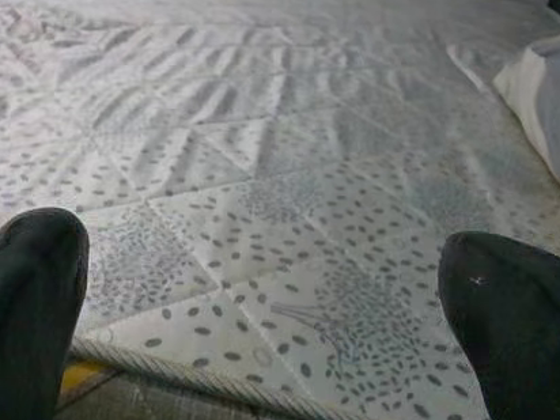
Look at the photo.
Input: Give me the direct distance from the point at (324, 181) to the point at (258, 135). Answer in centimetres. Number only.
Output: 9.0
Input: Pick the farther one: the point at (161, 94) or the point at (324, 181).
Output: point at (161, 94)
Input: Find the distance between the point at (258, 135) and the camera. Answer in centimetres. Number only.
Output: 53.1
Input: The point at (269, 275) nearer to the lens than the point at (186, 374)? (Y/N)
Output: N
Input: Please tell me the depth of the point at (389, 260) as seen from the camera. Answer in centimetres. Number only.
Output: 40.1
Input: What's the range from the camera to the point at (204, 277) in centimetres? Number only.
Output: 34.2
